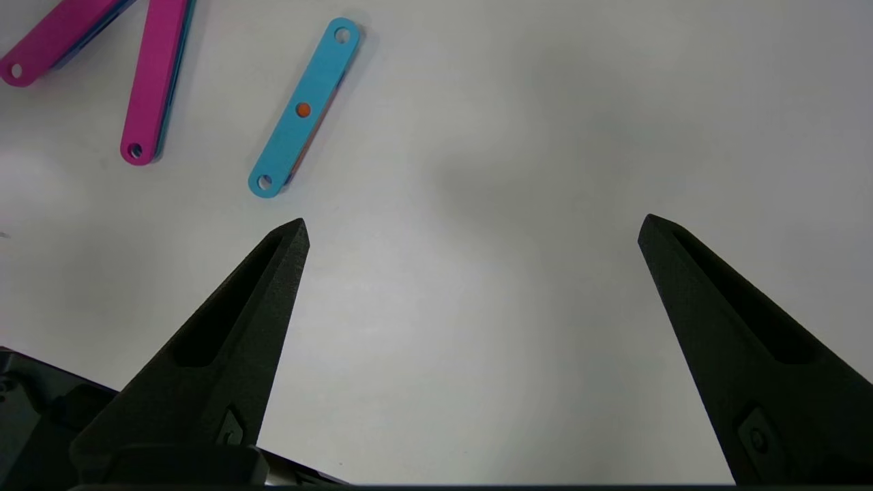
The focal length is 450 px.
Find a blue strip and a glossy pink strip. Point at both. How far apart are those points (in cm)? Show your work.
Blue strip: pixel (335, 53), depth ≈ 26.5 cm
Glossy pink strip: pixel (165, 19), depth ≈ 26.4 cm
Difference in the image plane ≈ 10.4 cm
Depth difference = 26.5 - 26.4 = 0.1 cm
Distance = sqrt(difference in the image plane^2 + depth difference^2) = sqrt(10.4^2 + 0.1^2) = 10.4 cm
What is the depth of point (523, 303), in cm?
29.1
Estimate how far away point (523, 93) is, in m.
0.28
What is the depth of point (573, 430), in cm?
29.9
